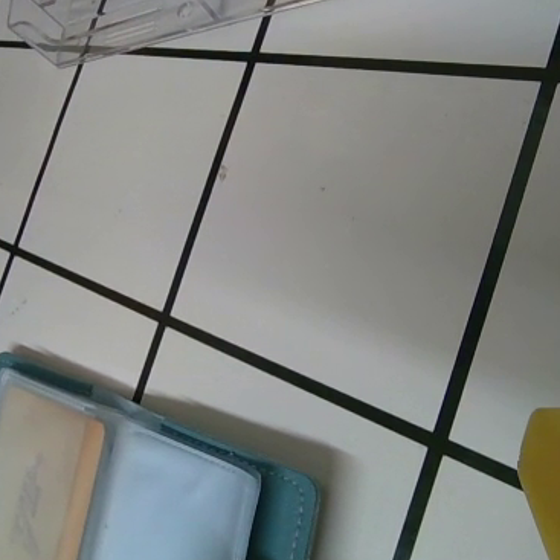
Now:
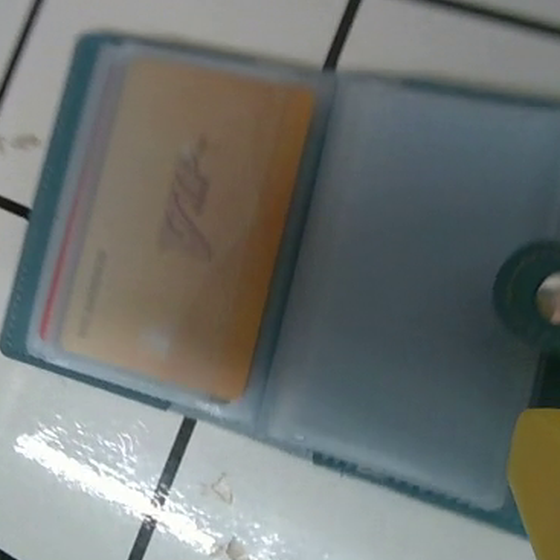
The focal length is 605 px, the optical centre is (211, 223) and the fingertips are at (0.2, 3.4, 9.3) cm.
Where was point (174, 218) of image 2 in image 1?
[19, 518]
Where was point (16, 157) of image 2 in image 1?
out of view
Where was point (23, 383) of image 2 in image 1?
out of view
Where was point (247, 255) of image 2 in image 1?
[56, 558]
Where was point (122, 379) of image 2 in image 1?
out of view
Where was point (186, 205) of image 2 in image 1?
[27, 508]
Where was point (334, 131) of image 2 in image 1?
[114, 460]
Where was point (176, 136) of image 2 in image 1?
[25, 452]
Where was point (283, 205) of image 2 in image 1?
[79, 519]
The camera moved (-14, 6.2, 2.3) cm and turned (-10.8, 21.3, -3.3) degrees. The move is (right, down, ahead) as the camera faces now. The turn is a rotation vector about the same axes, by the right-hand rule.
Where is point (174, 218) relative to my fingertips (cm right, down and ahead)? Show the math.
Same point in image 1: (19, 518)
Lens distortion: small
With the camera's turn undone = (19, 518) rotated by (10.8, -21.3, 3.3) degrees = (-265, 414)
Disparity in x = -265 - 174 = -439 px
Pixels from centre = -265 - 211 = -476 px
Depth = (focal length × move right - pixels from centre × move ahead) / disparity = (605 × (-14) - (-476) × 2.3) / (-439) = (-8470 - (-1094.8)) / (-439) = -7375.2 / (-439) = 16.8 cm
Right of the camera = (x - centre x) × depth / focal length = (174 - 211) × 16.8 / 605 = -1.0 cm
Down from the camera = (y - centre y) × depth / focal length = (218 - 223) × 16.8 / 605 = -0.1 cm
From the fingertips = (right, down, depth) - fingertips = (-1.0, -0.1, 16.8) - (0.2, 3.4, 9.3) = (-1.2, -3.5, 7.5) cm
Between the fingers? no
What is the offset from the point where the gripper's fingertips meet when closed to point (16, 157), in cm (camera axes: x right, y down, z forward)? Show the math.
Same point in image 1: out of view, so can't triangulate
Depth ≈ 19.6 cm
Right of the camera = (x - centre x) × depth / focal length = (16 - 211) × 19.6 / 605 = -6.3 cm
Down from the camera = (y - centre y) × depth / focal length = (157 - 223) × 19.6 / 605 = -2.1 cm
From the fingertips = (right, down, depth) - fingertips = (-6.3, -2.1, 19.6) - (0.2, 3.4, 9.3) = (-6.5, -5.5, 10.3) cm
Between the fingers? no
